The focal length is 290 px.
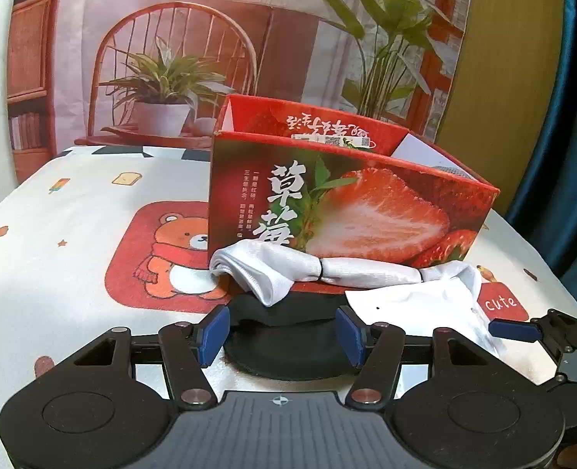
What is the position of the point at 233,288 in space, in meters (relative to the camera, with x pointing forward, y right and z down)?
(0.254, -0.050, 0.048)

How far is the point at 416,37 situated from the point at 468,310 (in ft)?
2.16

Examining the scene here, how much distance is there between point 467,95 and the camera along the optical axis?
61.6 cm

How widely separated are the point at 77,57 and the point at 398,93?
0.82 meters

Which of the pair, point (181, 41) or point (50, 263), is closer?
point (50, 263)

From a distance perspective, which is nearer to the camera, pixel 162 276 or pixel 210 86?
pixel 162 276

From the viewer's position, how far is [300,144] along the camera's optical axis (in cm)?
21.3

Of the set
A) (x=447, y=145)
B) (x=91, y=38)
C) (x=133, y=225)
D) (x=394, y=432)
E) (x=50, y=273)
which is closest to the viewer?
(x=394, y=432)

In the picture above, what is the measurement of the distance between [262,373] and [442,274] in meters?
0.23

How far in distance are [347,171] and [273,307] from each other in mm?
126

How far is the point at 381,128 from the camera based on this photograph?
0.44 m

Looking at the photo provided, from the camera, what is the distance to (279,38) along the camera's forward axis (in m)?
0.54

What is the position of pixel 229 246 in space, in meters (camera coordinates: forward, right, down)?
(0.239, -0.050, 0.010)

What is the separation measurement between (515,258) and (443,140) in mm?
428

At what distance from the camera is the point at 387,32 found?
54.5cm

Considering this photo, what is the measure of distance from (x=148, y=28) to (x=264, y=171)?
1.892 ft

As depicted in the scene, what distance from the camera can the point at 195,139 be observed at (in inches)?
25.94

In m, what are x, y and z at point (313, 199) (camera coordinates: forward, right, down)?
(0.241, 0.021, -0.029)

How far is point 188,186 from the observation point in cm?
39.5

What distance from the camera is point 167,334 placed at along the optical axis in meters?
0.09

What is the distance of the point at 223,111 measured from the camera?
28.7 centimetres

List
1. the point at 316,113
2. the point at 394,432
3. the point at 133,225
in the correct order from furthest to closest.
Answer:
the point at 316,113
the point at 133,225
the point at 394,432

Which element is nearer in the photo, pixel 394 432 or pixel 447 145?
pixel 394 432
